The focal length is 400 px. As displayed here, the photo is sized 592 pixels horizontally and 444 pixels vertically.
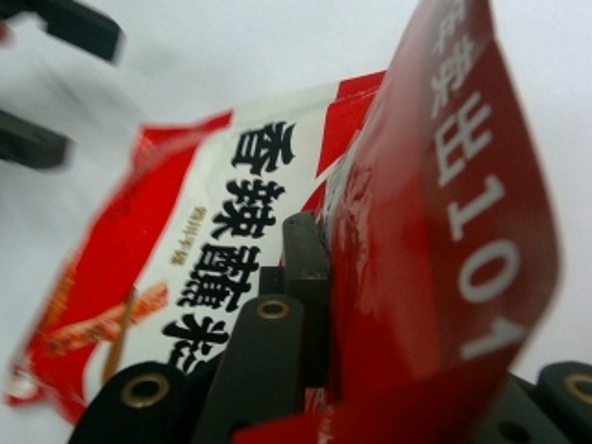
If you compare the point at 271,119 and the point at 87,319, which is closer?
the point at 87,319

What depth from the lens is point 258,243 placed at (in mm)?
191

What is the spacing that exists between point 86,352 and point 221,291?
0.213 ft

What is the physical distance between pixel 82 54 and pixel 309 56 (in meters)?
0.163

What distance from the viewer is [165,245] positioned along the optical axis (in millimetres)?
197

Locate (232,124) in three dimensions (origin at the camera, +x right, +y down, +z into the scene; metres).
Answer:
(-0.036, -0.056, 0.229)

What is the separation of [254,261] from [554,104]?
176 millimetres

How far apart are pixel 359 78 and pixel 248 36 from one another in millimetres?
87

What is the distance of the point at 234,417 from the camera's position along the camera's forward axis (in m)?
0.052

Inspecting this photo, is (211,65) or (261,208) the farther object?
(211,65)

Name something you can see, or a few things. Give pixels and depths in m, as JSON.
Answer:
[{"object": "packet", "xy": [254, 222], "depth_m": 0.196}]

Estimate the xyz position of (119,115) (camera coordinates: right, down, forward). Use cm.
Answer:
(-10.9, -6.6, 24.5)

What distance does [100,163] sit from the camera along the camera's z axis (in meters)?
0.228

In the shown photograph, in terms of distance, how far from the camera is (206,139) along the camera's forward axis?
22.5 centimetres

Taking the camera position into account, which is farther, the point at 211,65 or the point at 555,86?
the point at 211,65

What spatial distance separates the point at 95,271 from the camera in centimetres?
19.3

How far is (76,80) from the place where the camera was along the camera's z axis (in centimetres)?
26.6

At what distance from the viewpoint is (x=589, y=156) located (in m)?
0.196
